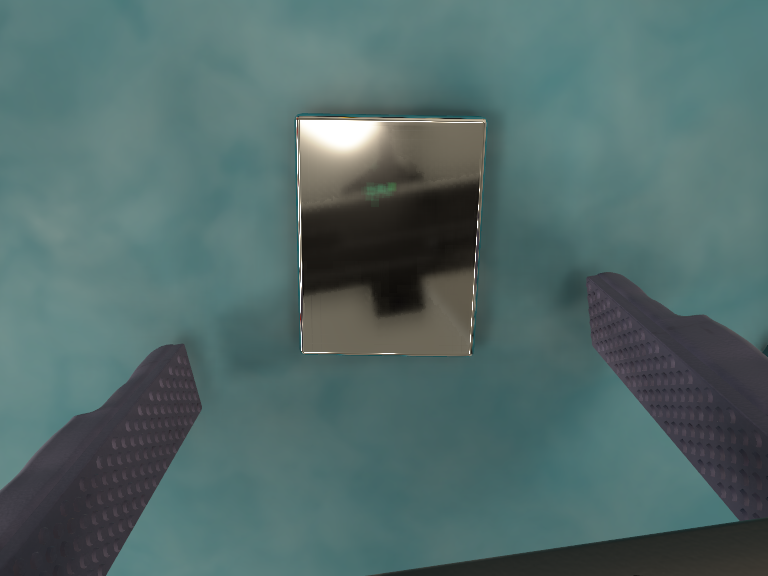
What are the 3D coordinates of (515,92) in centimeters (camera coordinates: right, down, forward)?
(4.2, -6.2, 20.4)

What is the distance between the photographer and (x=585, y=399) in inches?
9.25

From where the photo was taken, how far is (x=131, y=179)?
0.212 meters

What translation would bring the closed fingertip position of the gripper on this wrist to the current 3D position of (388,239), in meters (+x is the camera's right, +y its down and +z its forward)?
(0.000, -0.034, 0.000)

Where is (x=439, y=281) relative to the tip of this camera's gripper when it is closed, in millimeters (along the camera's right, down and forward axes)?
(17, -20, 4)

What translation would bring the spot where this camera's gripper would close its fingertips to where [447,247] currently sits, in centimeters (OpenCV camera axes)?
(1.9, -3.1, 0.1)

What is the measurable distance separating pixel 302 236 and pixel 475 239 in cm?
5.6

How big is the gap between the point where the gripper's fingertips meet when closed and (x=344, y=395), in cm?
3.8

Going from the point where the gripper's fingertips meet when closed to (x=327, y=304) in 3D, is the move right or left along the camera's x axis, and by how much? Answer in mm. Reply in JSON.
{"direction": "left", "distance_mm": 20}

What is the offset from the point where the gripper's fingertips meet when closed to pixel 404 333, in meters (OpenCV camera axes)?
(0.005, -0.003, 0.009)

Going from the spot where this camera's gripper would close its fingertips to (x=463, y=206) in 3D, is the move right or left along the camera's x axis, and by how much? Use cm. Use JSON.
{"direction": "right", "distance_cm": 2.4}

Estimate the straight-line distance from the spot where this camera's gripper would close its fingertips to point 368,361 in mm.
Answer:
25

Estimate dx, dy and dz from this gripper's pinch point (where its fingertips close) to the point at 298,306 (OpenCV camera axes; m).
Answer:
(-0.030, -0.012, 0.008)

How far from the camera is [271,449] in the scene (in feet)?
0.790

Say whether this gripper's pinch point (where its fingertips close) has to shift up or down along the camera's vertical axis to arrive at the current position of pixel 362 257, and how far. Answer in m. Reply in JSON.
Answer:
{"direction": "up", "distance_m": 0.028}

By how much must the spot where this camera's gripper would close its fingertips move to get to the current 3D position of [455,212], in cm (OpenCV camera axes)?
(2.1, -4.2, -0.2)

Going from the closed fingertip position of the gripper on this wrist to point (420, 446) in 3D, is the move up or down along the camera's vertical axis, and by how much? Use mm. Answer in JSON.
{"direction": "down", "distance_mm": 41}

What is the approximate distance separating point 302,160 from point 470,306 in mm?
72

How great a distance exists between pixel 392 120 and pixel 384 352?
76mm

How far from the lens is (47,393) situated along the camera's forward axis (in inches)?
9.22
